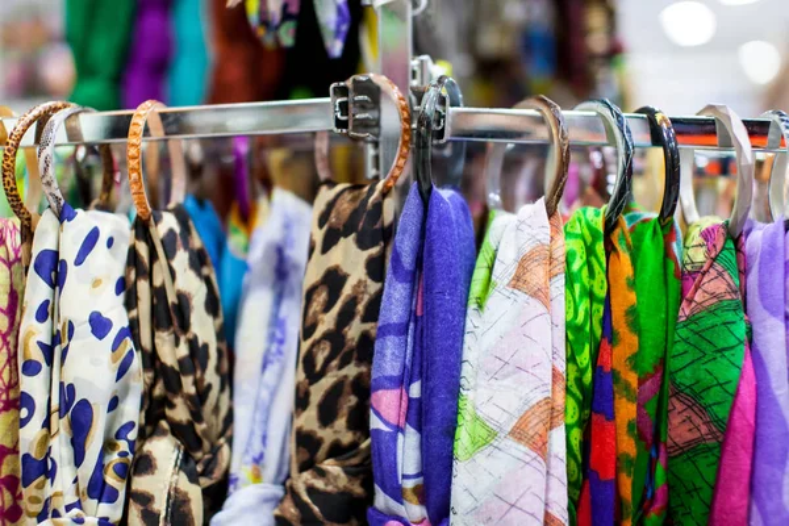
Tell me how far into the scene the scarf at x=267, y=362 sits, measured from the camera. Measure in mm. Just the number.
730

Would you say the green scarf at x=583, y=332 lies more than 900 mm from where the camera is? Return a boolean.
false

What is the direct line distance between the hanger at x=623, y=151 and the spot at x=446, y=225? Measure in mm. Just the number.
140

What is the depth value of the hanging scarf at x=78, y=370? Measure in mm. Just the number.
648

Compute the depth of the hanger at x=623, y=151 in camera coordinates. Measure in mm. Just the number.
644

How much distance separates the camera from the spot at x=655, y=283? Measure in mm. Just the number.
652

